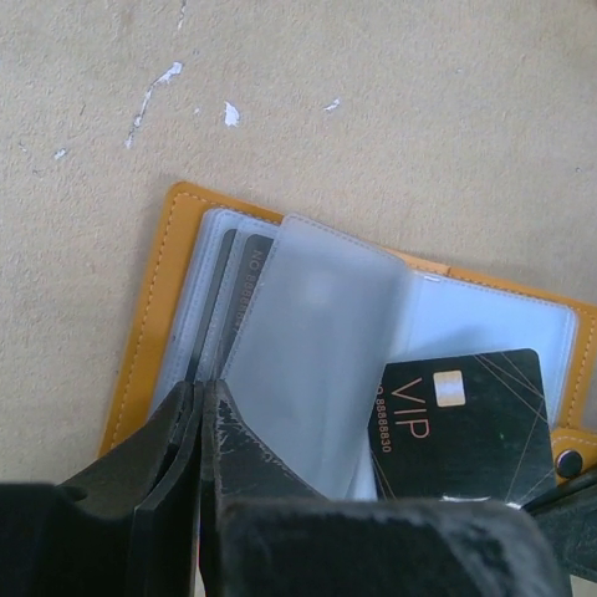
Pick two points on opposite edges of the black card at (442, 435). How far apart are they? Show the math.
True span ≈ 5.3 cm
Edges: (371, 443), (548, 424)
Span in the image = sqrt((548 - 371)^2 + (443 - 424)^2) = 178 px
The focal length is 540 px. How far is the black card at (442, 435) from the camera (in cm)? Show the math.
Depth = focal length * true span / span in the image = 540 * 5.3 / 178 = 16.1 cm
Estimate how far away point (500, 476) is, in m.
0.16
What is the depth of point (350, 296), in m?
0.16
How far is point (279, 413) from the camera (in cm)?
16.0
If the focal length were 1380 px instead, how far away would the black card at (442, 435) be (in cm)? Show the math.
Depth = focal length * true span / span in the image = 1380 * 5.3 / 178 = 41.1 cm
